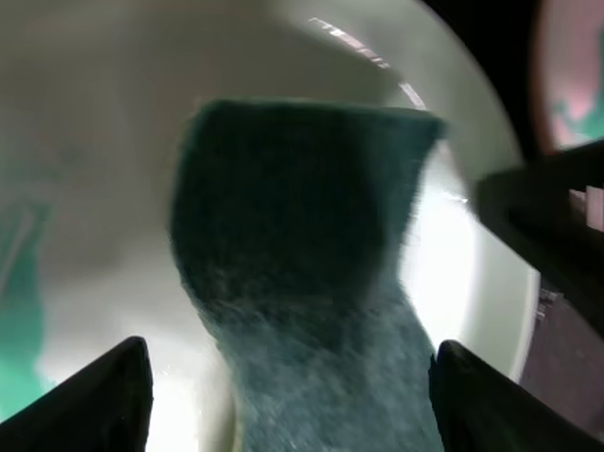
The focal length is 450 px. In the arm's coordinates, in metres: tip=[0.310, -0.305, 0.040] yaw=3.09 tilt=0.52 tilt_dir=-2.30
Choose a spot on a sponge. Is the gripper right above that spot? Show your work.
Sponge: at (339, 364)
Where the gripper would land: (263, 333)
Offset right in the image ≈ 0.018 m
Offset up in the image ≈ -0.008 m
Image right, in the arm's axes = (cos(yaw), sin(yaw)) = (cos(3.09), sin(3.09)) = (-0.999, 0.052)
Image up, in the arm's axes = (-sin(yaw), cos(yaw)) = (-0.052, -0.999)
Move = offset right × image right + offset up × image up = 0.018 × (-0.999, 0.052) + (-0.008) × (-0.052, -0.999) = (-0.018, 0.009) m
Target = tip + move = (0.310, -0.305) + (-0.018, 0.009) = (0.292, -0.296) m
Length of the move = √((-0.018)² + 0.009²) = 0.02012 m
Lined up (within 0.02 m)? 0.02012 ≥ 0.02, so no
